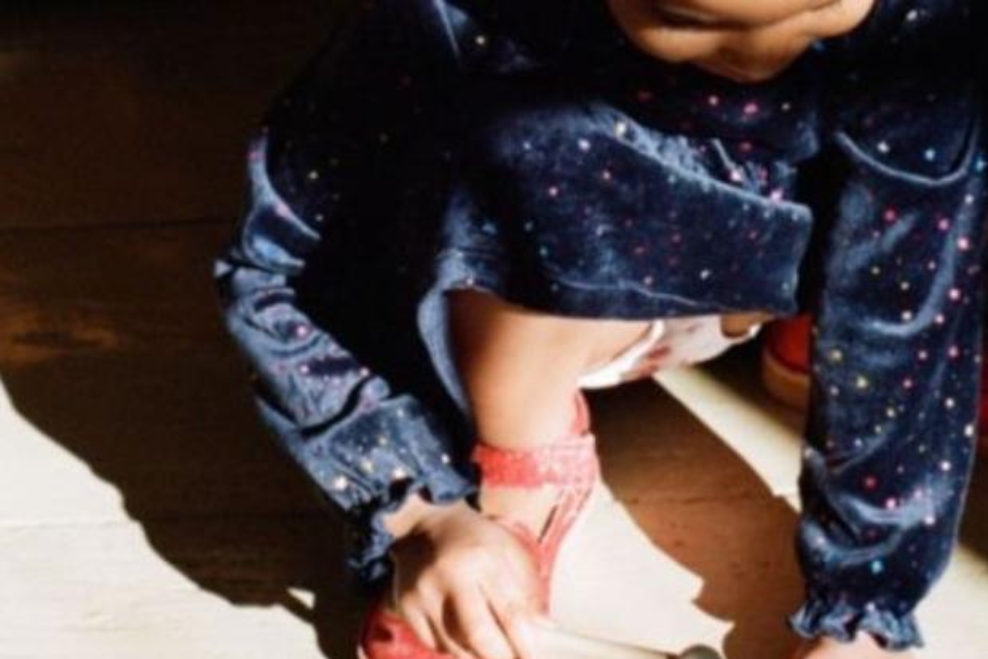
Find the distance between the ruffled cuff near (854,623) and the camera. The depth is 162 centimetres.
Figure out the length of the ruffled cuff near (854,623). Best guess, 6 centimetres.
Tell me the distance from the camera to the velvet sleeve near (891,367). The depth is 157 centimetres.
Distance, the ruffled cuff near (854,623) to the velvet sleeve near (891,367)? Roughly 12 centimetres in a straight line.
